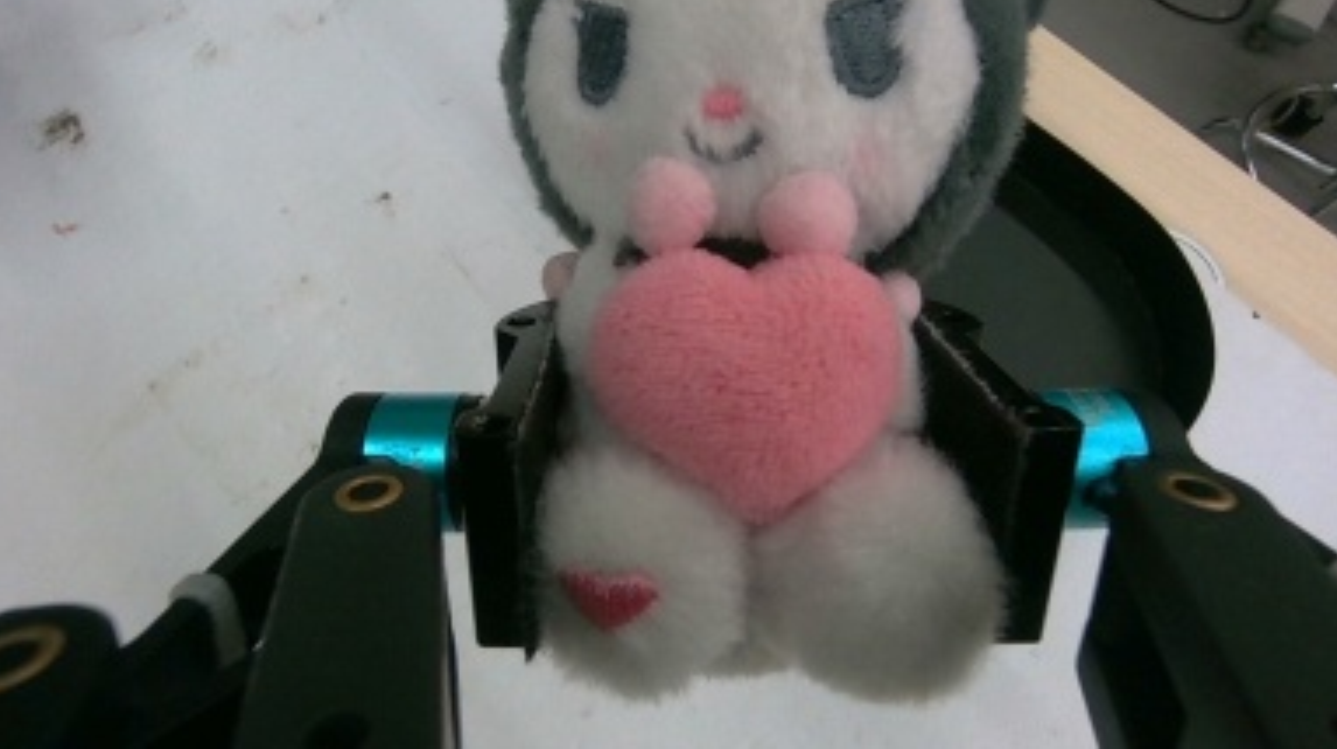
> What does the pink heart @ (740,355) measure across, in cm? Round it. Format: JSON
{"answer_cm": 3}
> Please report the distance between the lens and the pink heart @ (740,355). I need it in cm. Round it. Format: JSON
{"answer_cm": 7}
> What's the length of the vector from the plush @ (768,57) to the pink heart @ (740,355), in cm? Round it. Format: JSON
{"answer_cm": 3}
